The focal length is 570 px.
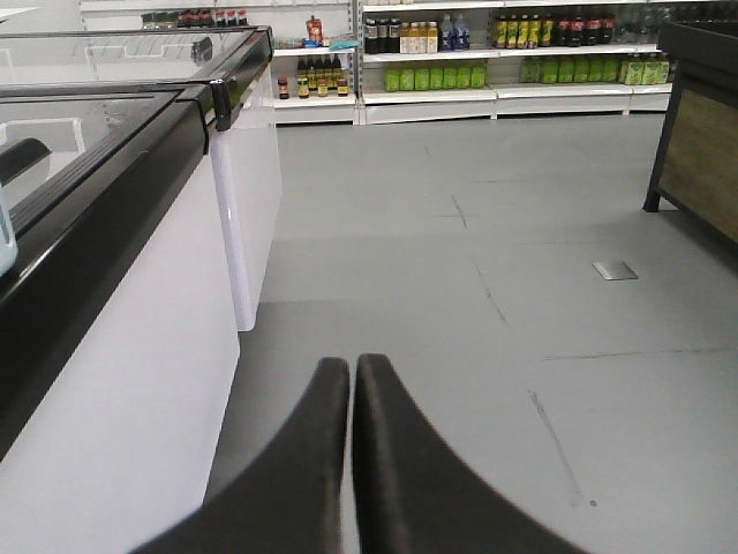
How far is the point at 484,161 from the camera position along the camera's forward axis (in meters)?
3.133

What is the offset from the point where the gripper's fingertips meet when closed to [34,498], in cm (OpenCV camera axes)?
(-21.7, 13.6, 26.6)

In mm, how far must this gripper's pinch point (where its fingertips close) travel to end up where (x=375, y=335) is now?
1616

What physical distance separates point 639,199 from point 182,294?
2397 millimetres

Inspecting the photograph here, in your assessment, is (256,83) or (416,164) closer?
(256,83)

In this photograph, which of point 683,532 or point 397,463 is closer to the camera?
point 397,463

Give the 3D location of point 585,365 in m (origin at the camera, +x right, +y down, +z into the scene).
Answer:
(0.628, 0.310, 1.566)

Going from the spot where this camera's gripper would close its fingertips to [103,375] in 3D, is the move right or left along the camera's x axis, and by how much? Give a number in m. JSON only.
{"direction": "left", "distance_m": 0.219}

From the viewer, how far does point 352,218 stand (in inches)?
97.95

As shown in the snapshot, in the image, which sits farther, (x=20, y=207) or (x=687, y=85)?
(x=687, y=85)

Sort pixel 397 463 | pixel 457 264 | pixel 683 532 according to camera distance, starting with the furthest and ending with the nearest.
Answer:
pixel 457 264
pixel 683 532
pixel 397 463

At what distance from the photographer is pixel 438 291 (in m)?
1.930

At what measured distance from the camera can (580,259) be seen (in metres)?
2.103

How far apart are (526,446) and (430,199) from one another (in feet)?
4.989

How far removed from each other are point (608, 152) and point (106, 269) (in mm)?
3183

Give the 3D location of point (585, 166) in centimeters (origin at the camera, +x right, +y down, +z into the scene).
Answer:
(120.1, -44.5, 299.3)

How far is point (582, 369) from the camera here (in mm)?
1551

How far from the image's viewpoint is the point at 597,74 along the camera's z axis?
3.981 m

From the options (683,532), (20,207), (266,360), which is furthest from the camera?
(266,360)

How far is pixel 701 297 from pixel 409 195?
4.207 ft

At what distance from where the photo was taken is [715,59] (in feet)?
6.124

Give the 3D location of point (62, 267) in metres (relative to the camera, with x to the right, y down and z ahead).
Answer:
(-0.212, 0.011, 0.417)

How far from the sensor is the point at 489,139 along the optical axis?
348.7 cm

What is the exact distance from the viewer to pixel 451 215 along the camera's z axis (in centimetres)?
249.9

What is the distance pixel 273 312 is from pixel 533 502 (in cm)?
96.9

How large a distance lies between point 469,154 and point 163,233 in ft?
9.091

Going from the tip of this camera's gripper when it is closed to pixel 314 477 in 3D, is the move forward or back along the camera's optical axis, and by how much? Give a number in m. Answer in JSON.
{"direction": "back", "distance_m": 0.047}
